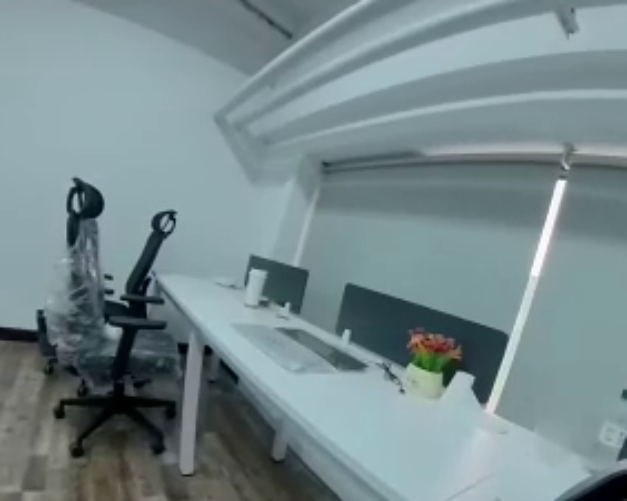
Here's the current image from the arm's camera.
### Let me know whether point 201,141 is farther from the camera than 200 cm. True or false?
true

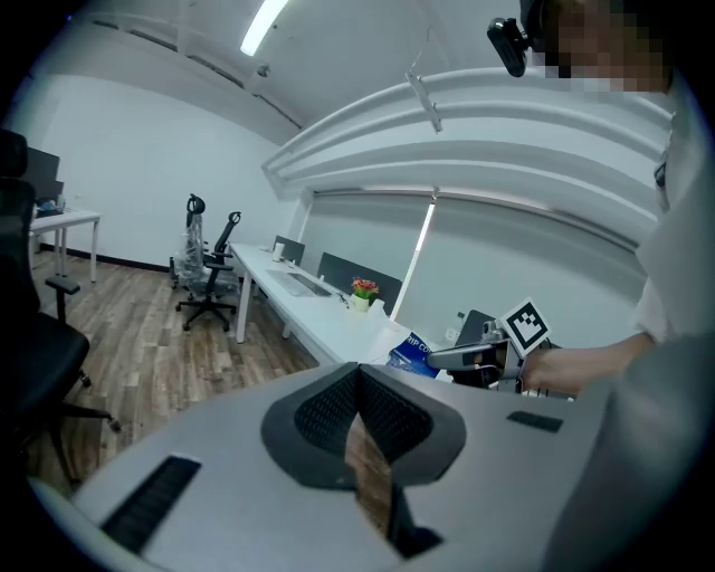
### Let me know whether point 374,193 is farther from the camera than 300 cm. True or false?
false

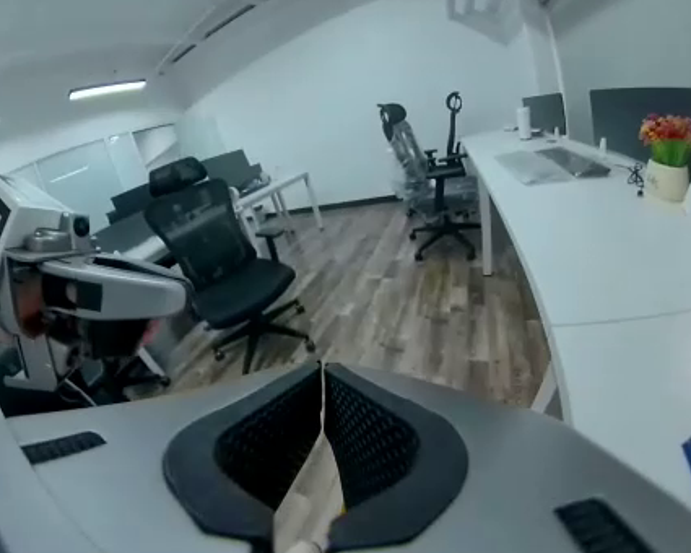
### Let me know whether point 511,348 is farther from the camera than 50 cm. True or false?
true

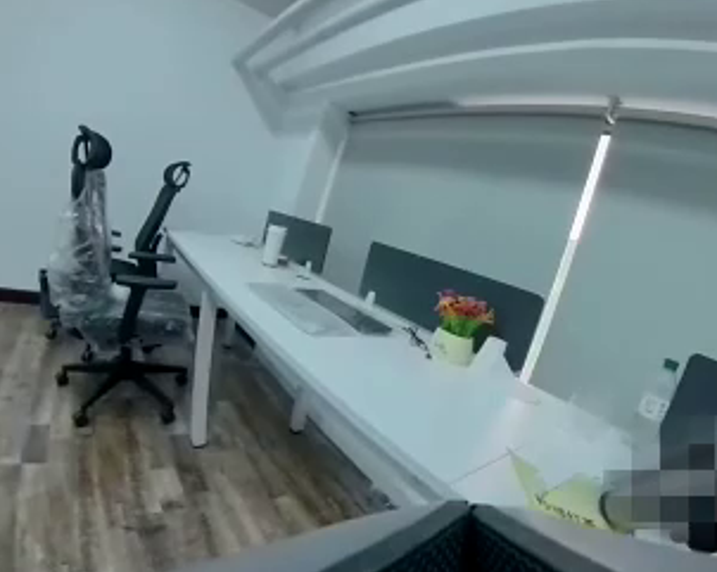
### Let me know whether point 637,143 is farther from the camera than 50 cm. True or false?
true

